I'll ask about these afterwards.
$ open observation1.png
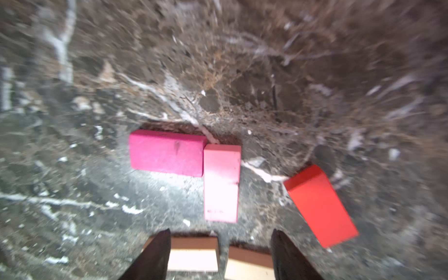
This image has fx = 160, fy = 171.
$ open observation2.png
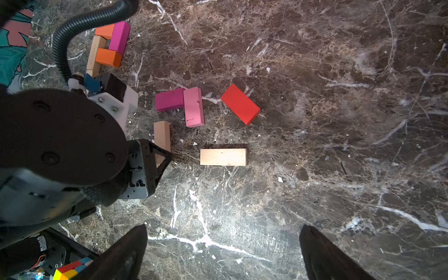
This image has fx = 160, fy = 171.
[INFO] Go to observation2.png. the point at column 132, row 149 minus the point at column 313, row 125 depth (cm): -3.5
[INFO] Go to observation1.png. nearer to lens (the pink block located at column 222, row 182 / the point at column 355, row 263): pink block located at column 222, row 182
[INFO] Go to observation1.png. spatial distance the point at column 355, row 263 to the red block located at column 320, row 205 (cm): 8.6
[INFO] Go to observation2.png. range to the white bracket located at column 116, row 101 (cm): 19.2
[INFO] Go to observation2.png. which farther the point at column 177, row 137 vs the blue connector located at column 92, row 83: point at column 177, row 137
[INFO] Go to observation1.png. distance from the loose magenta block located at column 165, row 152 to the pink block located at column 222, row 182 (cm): 5.0
